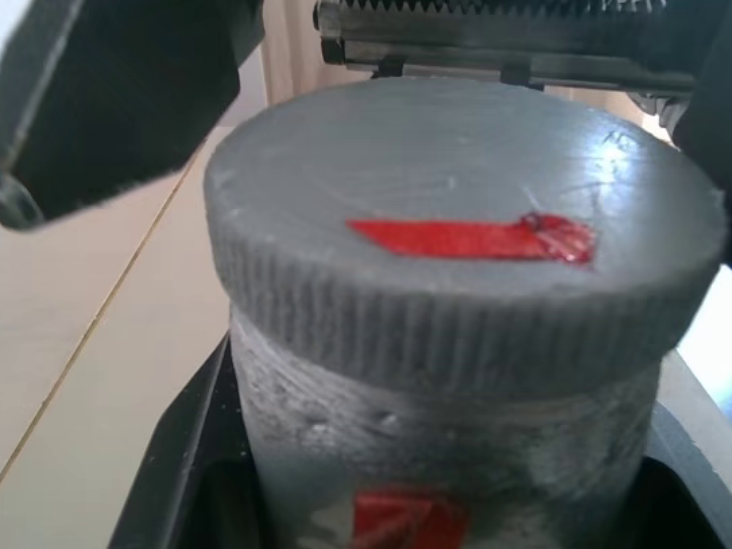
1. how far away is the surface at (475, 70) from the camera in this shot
10.1 centimetres
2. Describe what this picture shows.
A close-up of a worn grey container with a ridged lid and red tape marks, surrounded by black gripper parts above a pale floor with a seam line.
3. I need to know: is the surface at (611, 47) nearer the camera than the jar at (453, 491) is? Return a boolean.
false
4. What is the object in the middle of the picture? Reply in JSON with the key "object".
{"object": "a grey container with a ridged screw lid"}
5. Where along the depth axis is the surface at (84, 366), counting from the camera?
33.0 centimetres
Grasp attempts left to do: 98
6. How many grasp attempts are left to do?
There are 98 grasp attempts left to do.
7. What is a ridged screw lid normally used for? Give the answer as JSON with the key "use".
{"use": "closing a container and keeping its contents inside"}
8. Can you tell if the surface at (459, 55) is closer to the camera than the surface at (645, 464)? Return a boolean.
false
